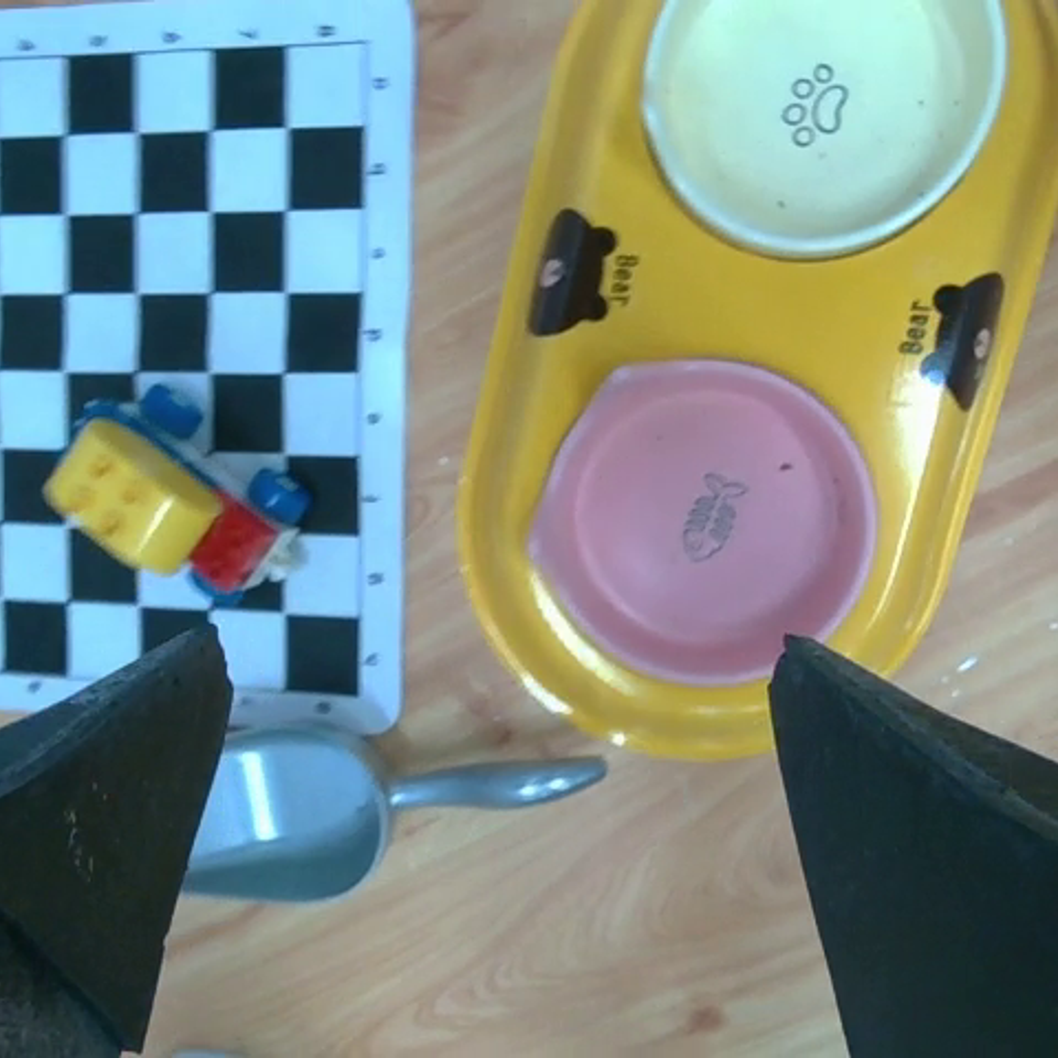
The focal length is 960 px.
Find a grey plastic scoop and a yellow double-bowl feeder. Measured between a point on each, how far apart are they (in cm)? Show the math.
Grey plastic scoop: pixel (311, 794), depth ≈ 44.7 cm
Yellow double-bowl feeder: pixel (796, 177), depth ≈ 36.5 cm
Gap across the image ≈ 32.9 cm
Depth gap = 44.7 - 36.5 = 8.2 cm
Straight-line distance = sqrt(gap across the image^2 + depth gap^2) = sqrt(32.9^2 + 8.2^2) = 33.9 cm
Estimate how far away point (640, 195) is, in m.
0.373
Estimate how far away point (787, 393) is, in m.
0.362
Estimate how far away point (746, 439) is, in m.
0.388
